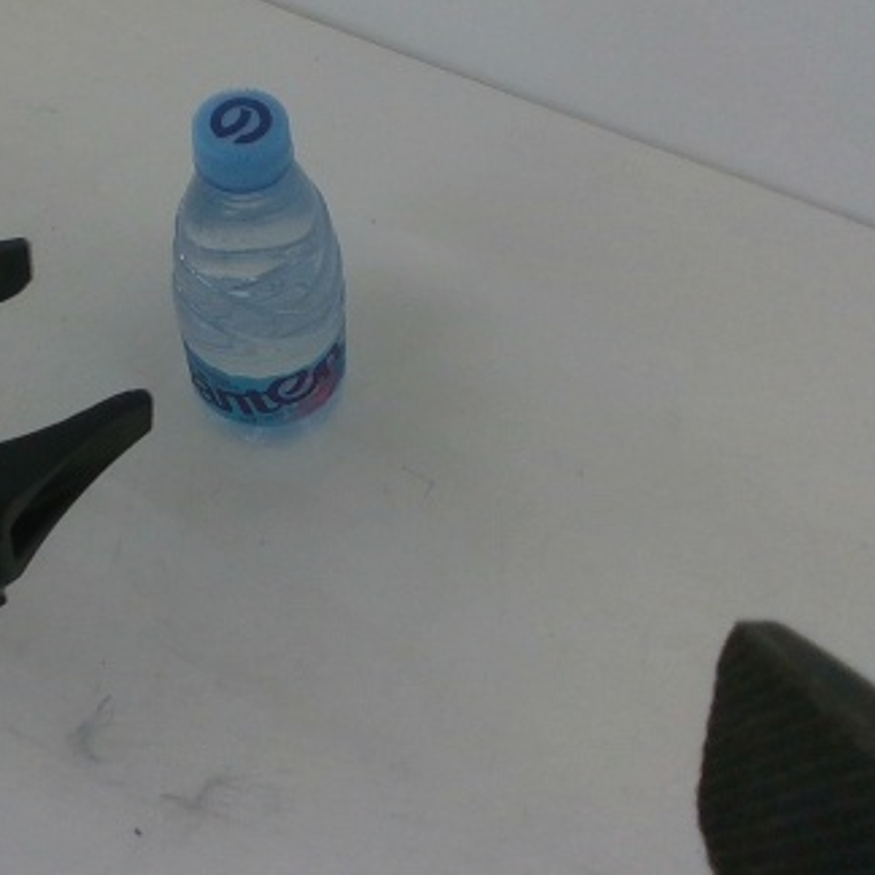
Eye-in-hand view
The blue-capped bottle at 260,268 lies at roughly 40.6 cm from the camera.
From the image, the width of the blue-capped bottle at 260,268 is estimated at 5.9 cm.
